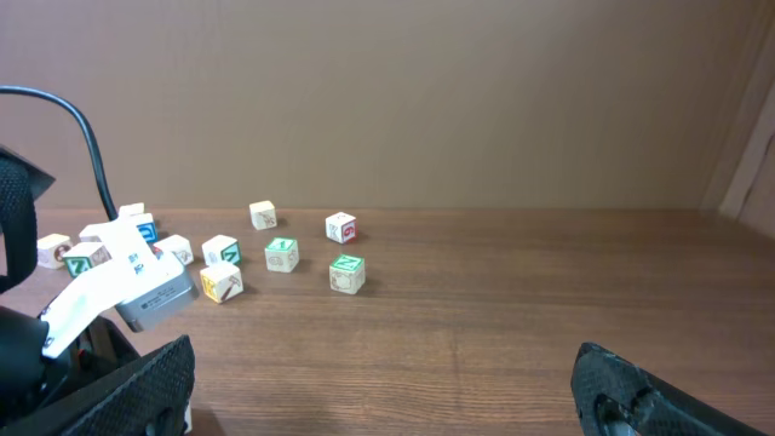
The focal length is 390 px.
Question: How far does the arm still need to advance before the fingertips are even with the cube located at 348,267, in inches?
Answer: approximately 11.5 inches

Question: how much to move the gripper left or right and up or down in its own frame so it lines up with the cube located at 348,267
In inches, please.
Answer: left 1.6 inches, down 6.1 inches

